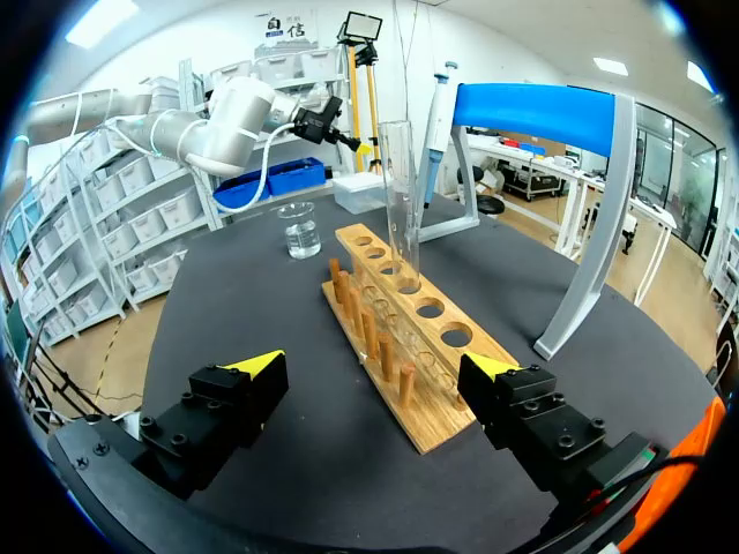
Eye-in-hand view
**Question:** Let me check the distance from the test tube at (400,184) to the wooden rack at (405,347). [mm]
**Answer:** About 156 millimeters, straight-line.

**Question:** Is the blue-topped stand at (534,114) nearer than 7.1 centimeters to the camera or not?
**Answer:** no

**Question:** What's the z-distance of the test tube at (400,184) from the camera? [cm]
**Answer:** About 13.9 centimeters from the camera.

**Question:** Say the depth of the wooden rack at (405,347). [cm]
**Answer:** 22.8 centimeters or so.

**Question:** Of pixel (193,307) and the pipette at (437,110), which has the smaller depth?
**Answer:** Should be the pipette at (437,110).

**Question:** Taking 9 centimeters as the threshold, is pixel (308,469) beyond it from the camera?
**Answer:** yes

